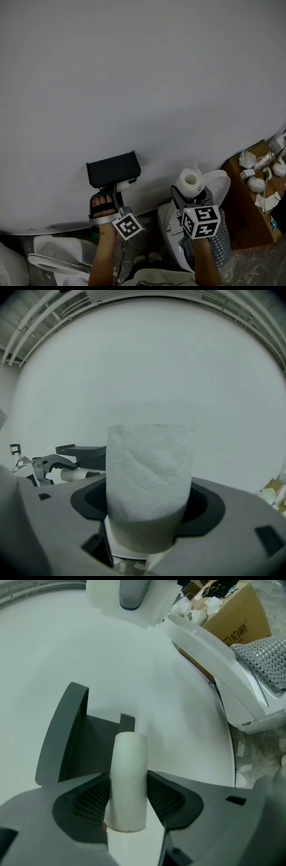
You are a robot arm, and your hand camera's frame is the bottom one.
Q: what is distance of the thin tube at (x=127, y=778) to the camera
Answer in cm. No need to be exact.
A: 8
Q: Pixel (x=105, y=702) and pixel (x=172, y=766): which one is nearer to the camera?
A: pixel (x=105, y=702)
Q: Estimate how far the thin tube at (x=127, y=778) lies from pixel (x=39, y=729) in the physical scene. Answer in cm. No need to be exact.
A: 16
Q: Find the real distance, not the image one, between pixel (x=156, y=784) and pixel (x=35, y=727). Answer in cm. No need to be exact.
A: 20
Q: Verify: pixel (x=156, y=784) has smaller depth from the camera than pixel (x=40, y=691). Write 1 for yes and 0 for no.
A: 1
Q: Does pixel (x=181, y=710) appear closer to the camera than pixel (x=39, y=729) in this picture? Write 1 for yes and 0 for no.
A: 0
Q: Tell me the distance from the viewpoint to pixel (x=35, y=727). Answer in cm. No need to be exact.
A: 10
